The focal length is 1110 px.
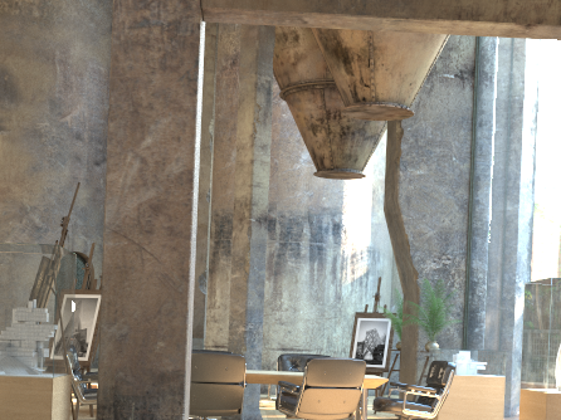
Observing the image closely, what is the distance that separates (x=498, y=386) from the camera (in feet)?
39.9

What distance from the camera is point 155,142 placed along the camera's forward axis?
7.86 metres

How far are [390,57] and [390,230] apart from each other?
3.74 m

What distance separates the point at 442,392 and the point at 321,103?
7219mm

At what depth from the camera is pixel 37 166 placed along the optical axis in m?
21.5

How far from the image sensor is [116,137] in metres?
7.86

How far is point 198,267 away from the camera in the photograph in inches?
580

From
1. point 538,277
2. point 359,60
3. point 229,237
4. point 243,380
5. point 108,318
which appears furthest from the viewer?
point 538,277

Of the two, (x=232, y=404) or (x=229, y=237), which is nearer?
(x=232, y=404)

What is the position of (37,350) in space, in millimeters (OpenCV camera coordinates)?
(-6180, 3556, 27820)

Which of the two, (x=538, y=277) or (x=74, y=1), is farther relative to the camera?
(x=538, y=277)

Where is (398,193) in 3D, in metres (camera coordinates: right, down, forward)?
(1.52, -0.20, 14.43)

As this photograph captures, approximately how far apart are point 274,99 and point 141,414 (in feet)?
47.3

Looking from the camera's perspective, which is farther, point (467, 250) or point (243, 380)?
point (467, 250)

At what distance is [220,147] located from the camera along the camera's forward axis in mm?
21718

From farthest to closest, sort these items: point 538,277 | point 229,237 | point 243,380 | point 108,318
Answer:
point 538,277
point 229,237
point 243,380
point 108,318

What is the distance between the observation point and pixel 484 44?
27.8 metres

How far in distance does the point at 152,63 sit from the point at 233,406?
3.43 m

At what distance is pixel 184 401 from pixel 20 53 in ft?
49.9

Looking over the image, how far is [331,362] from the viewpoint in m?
9.80

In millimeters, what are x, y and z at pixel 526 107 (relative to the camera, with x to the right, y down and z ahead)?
(6462, -2647, 29642)

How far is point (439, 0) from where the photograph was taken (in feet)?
26.4

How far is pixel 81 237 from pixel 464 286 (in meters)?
9.88
